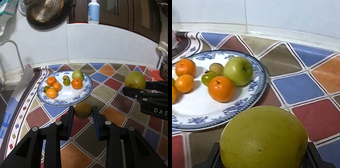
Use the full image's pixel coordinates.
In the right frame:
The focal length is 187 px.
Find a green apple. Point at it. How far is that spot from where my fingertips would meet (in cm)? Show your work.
Where the fingertips would meet: at (265, 147), depth ≈ 12.9 cm
Green apple: at (238, 70), depth ≈ 29.2 cm
Forward = object depth - fingertip depth = 29.2 - 12.9 = 16.3 cm
Right of the fingertips ≈ -4.1 cm
Down from the fingertips ≈ -7.6 cm
Distance = sqrt(forward^2 + right^2 + down^2) = sqrt(16.3^2 + (-4.1)^2 + (-7.6)^2) = 18.4 cm
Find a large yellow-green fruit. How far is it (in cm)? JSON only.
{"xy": [264, 146], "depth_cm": 8.6}
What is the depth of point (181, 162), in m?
0.21
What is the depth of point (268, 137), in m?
0.09
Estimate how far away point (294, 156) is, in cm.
9.0
